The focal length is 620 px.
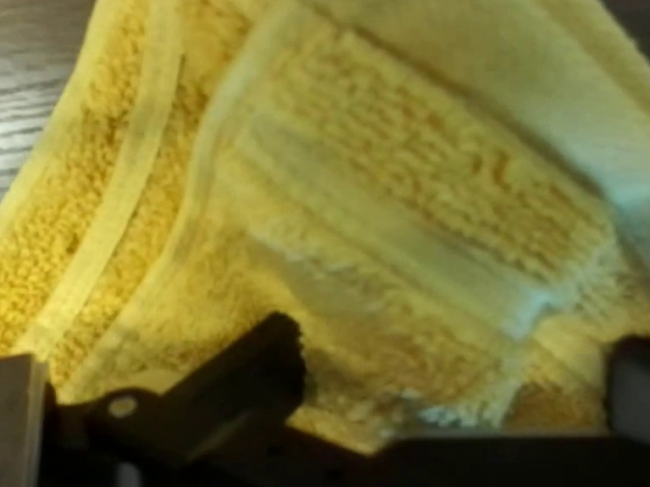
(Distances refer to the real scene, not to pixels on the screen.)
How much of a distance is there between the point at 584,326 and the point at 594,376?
0.01 m

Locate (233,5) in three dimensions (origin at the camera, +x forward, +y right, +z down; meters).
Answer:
(0.116, -0.017, -0.045)

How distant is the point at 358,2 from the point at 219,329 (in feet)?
0.24

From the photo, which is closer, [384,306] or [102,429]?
[102,429]

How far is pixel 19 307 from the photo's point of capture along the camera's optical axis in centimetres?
14.2

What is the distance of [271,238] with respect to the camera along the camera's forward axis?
12.9 centimetres

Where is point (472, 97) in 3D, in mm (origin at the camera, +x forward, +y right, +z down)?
(115, 28, -27)

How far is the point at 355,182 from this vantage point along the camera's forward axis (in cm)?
12.3

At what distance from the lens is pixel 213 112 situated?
124 mm

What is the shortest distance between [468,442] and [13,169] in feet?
0.37

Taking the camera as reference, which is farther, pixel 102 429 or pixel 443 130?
pixel 443 130

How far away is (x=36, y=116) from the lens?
133 millimetres

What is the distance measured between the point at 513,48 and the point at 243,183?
58 millimetres

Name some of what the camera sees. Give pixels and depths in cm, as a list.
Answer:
- cloth (418,131): 11.8 cm

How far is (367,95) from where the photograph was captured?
0.12 meters

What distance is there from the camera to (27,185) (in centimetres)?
13.4

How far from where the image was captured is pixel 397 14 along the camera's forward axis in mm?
112
